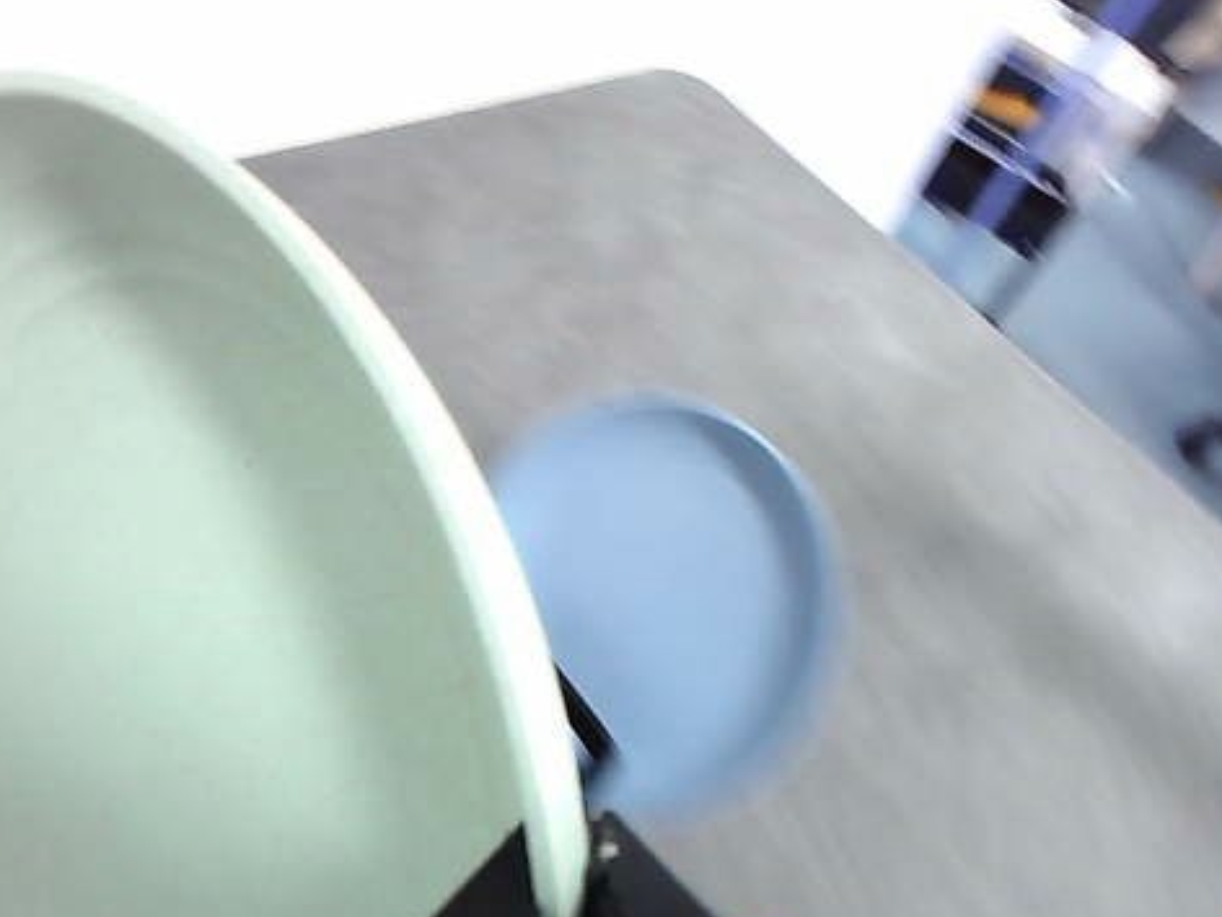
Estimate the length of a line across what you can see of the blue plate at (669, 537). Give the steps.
Actual span ≈ 18.6 cm
Edges: (624, 393), (746, 784)
Apparent span = √((746 − 624)² + (784 − 393)²) = 410 px
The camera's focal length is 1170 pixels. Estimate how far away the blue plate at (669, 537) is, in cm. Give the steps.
Depth = focal length × actual span / apparent span = 1170 × 18.6 / 410 = 53.1 cm
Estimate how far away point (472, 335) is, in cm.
77.3
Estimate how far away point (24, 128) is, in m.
0.16
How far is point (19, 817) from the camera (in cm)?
20.7
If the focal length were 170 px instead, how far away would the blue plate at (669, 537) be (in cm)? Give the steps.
Depth = focal length × actual span / apparent span = 170 × 18.6 / 410 = 7.7 cm
